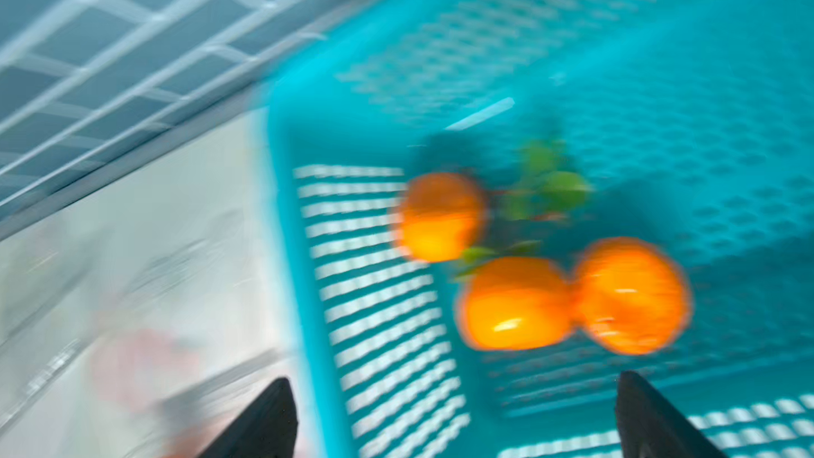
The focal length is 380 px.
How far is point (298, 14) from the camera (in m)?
0.312
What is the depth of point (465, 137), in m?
0.277
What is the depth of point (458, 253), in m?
0.235
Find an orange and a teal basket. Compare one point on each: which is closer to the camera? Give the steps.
Orange: at (633, 296), depth ≈ 19.3 cm
Teal basket: at (719, 13), depth ≈ 22.8 cm
Depths: 19.3 < 22.8
Closer: orange
